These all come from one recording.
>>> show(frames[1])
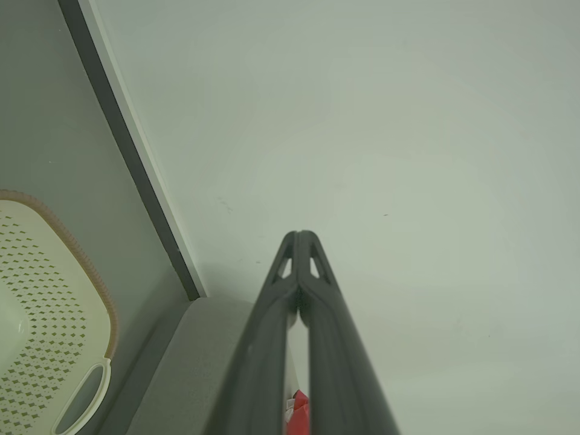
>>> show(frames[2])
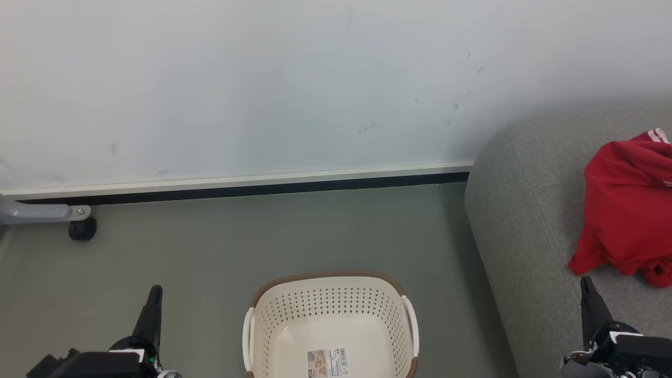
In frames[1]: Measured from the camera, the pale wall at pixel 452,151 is 0.571 metres away.
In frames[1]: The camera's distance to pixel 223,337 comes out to 0.669 metres.
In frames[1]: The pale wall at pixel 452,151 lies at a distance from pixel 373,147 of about 0.155 metres.
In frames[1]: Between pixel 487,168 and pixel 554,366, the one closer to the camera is pixel 487,168.
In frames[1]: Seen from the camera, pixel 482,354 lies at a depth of 0.800 metres.
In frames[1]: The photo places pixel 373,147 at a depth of 0.591 metres.
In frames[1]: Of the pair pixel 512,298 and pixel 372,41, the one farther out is pixel 512,298.
